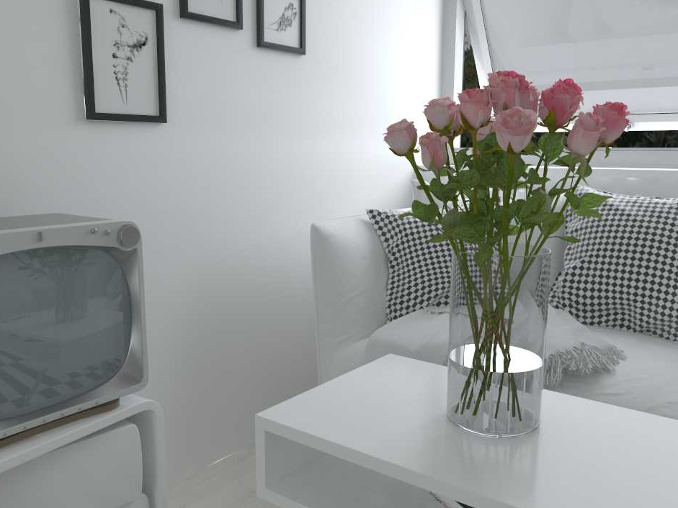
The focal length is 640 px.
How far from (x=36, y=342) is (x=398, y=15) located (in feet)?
6.61

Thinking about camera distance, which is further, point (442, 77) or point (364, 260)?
point (442, 77)

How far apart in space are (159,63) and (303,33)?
0.61 meters

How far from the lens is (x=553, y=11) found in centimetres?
273

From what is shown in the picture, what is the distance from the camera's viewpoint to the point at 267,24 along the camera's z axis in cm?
201

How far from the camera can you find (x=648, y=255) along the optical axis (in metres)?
1.87

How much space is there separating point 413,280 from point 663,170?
98 centimetres

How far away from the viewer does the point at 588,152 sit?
3.00 ft

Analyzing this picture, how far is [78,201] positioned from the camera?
1.56 meters

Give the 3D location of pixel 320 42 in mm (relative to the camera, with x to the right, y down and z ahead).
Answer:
(-65, -735, 2229)

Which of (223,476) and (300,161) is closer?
(223,476)

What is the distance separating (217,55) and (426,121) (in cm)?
124

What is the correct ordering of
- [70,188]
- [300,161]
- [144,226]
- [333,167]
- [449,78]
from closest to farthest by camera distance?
[70,188]
[144,226]
[300,161]
[333,167]
[449,78]

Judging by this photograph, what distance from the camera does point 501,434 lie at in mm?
1056

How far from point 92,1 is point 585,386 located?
151 cm

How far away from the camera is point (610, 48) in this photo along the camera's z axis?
2698mm

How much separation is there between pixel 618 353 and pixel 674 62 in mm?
1538

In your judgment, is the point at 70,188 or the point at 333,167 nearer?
the point at 70,188

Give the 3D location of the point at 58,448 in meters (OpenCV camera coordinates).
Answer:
(-0.52, 0.36, 1.18)

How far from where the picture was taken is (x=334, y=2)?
2.27m

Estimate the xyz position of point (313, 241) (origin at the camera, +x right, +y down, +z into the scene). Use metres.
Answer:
(-0.08, -0.04, 1.95)

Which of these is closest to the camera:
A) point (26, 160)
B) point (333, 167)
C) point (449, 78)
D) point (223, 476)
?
point (26, 160)

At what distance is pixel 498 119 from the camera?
2.78 ft
